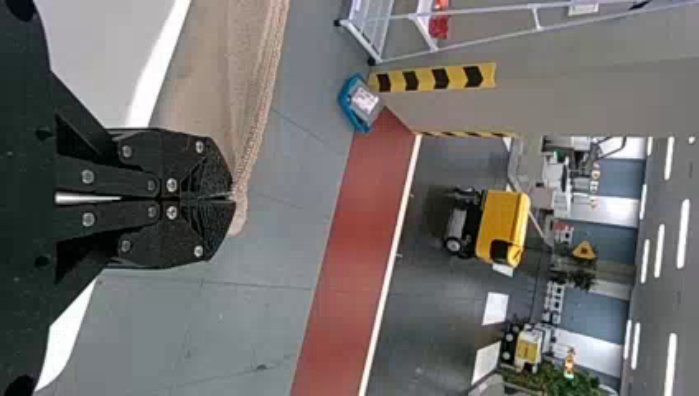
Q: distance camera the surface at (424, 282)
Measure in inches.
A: Approximately 141.5 inches.
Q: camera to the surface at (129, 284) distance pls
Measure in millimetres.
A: It's 1257 millimetres away.
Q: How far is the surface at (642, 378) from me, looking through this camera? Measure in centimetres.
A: 846.4 centimetres.
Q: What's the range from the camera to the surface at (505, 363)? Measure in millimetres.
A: 7586 millimetres or so.
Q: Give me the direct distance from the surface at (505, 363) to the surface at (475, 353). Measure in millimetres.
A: Approximately 2491 millimetres.
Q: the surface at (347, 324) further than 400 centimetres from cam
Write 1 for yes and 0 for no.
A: 0
